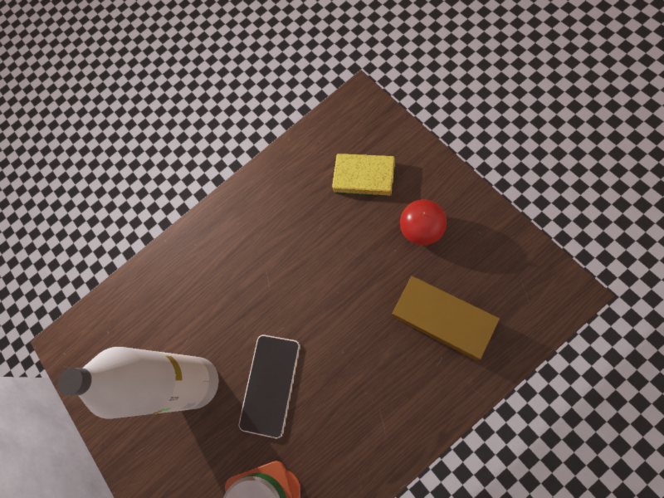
1. From the camera's viewpoint, is the bottle @ <140, 383> closer in than the spot at <342, 183>? Return a boolean.
True
2. Find the distance between the sponge @ <363, 175> and the camera. (in cm) No need to be exact.
83 centimetres.
3. How far back from the lens is the spot at <192, 393>? (in cm) No need to be exact.
70 centimetres.
4. How far is the sponge @ <363, 175> located from the spot at <261, 475>? (in cm) No need to be exact.
51 centimetres.
5. Measure the bottle @ <140, 383> to the phone @ <270, 386>, straight line. (in cm) No need to be exact.
25 centimetres.
